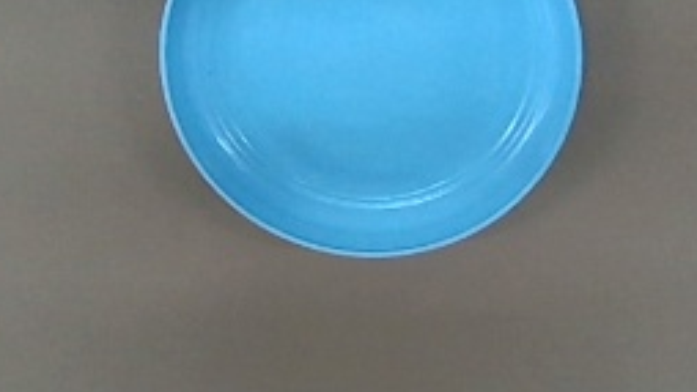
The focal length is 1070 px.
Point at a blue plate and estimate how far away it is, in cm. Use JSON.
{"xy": [371, 34], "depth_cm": 51.5}
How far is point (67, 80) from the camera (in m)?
0.531
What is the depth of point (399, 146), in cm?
53.0
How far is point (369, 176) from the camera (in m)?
0.534
